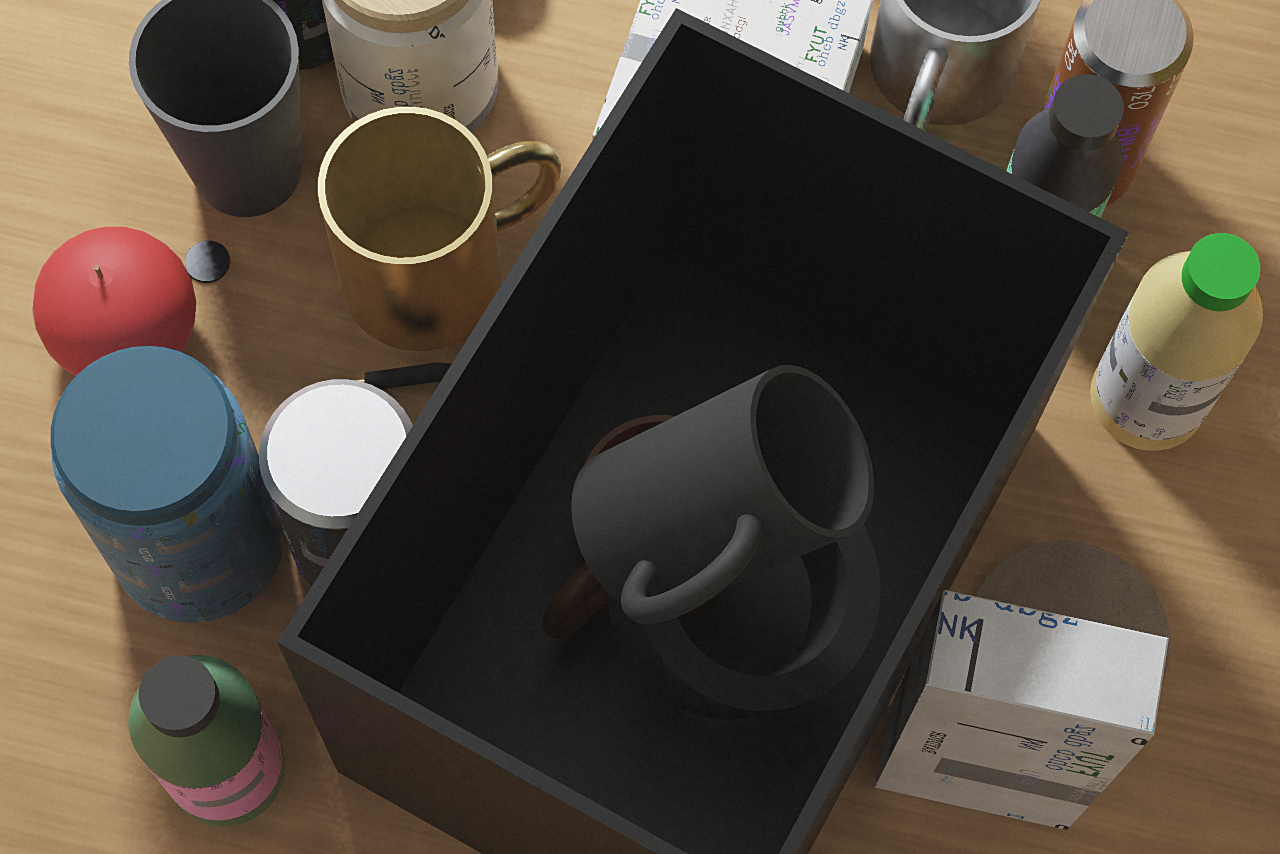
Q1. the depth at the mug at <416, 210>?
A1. I'd estimate 1193 mm.

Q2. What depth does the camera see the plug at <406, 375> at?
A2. The camera is 1159 mm from the plug at <406, 375>.

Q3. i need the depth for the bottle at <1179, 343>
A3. 1056 mm, roughly.

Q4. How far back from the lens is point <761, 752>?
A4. That's 1105 mm.

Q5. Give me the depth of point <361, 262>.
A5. 1088 mm.

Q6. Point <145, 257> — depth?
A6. Roughly 1119 mm.

